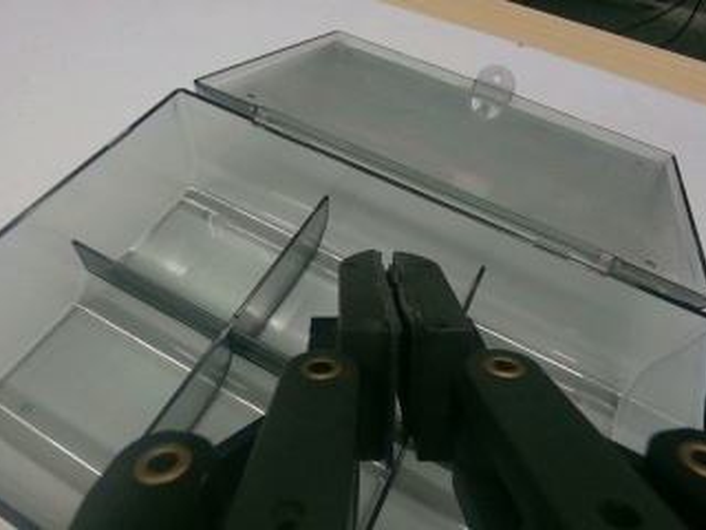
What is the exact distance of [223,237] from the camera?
18.9 cm

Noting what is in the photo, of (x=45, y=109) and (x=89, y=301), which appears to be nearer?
(x=89, y=301)

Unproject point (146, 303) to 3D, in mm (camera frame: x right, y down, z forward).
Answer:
(-73, 14, 169)

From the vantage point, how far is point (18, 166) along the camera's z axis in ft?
0.665

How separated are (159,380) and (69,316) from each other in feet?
0.137

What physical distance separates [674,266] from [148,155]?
0.180 meters

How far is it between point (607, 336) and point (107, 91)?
25.0cm

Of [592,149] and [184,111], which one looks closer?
[184,111]

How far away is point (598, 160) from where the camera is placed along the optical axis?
0.236 meters

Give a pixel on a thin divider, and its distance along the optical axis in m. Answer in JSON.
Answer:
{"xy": [473, 290], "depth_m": 0.163}

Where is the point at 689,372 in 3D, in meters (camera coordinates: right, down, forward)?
(0.097, 0.031, 0.139)

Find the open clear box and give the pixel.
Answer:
[20, 288]

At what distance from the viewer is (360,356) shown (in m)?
0.078

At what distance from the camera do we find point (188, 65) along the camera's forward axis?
0.257 meters

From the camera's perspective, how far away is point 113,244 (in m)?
0.171

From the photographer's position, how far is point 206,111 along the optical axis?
0.171m

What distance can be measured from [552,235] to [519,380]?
0.094 m

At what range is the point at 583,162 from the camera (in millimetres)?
234
